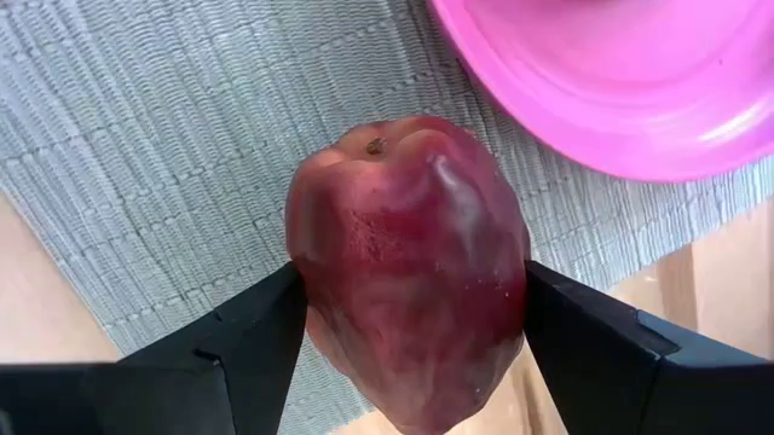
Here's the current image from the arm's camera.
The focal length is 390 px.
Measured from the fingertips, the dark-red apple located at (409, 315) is 0.026 meters away.
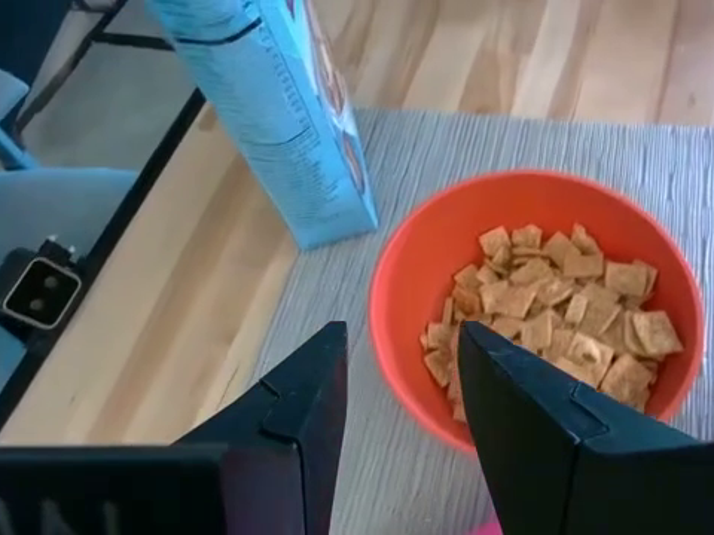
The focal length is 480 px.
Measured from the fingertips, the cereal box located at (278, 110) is 0.152 meters away.
